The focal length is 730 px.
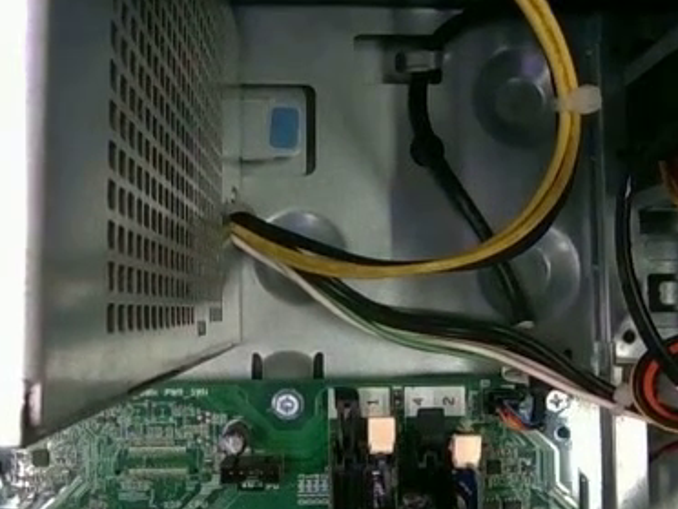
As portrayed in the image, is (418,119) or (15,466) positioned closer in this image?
(15,466)

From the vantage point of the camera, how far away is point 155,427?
19.2 cm

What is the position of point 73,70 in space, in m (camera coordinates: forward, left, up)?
(0.062, 0.023, 0.016)

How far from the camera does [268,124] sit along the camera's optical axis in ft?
0.688

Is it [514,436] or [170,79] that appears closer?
[170,79]

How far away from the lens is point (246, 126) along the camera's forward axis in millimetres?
209

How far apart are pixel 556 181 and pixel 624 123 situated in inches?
3.03

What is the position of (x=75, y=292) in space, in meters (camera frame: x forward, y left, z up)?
(0.062, 0.023, -0.003)

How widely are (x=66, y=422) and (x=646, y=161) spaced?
0.150 meters

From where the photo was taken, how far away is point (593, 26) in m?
0.211

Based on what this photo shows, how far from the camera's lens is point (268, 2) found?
0.214 m

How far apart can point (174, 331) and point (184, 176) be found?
0.028 meters

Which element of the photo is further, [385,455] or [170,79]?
[385,455]

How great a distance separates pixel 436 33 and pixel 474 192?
1.90 inches

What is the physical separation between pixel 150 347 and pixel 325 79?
0.138 metres

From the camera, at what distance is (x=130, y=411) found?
0.628 ft

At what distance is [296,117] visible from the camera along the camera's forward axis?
210 millimetres

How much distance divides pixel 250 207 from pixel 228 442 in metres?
0.066

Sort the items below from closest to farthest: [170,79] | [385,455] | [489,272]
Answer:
1. [170,79]
2. [385,455]
3. [489,272]

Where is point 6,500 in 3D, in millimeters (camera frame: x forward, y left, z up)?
(189, 87, -65)

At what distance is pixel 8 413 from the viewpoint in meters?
0.053

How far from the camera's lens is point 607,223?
20.6 cm

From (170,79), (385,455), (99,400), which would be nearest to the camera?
(99,400)
